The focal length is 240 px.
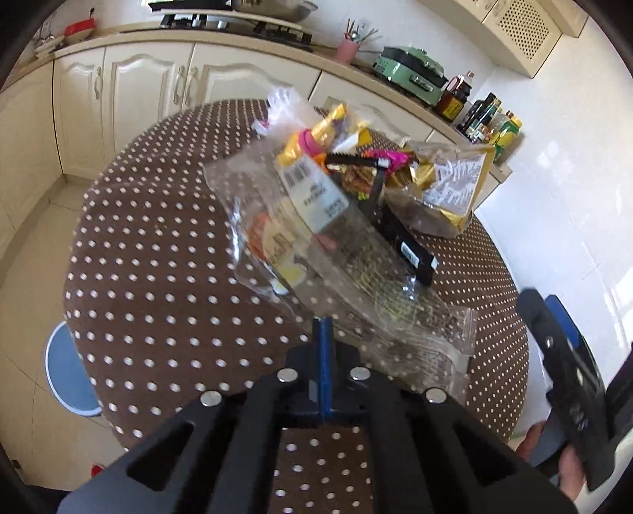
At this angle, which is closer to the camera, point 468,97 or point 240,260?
point 240,260

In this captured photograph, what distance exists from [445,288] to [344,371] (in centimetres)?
17.2

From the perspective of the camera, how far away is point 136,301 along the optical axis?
0.098m

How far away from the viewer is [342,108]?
0.179 metres

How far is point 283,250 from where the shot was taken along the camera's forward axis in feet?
0.477

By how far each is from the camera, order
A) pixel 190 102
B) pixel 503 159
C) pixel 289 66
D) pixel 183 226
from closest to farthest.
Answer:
pixel 183 226 → pixel 289 66 → pixel 190 102 → pixel 503 159

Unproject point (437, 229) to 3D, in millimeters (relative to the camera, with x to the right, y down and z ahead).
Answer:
(108, -31, 202)

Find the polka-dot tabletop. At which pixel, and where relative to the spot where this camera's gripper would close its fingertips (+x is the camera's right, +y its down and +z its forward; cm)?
(158, 252), offset (-9.2, -4.1, -1.2)

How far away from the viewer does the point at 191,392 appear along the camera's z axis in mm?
87

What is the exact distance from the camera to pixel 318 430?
100mm

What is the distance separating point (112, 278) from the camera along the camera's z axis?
97mm

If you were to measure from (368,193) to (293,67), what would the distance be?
614mm

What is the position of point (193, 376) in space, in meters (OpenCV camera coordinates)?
(-0.057, 0.051, 0.092)

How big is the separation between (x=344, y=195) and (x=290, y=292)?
8.1 cm

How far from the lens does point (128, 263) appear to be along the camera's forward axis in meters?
0.106

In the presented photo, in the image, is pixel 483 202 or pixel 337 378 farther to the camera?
pixel 483 202

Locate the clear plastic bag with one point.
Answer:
(317,244)

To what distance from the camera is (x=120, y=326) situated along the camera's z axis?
87 millimetres

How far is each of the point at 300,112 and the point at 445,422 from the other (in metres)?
0.254
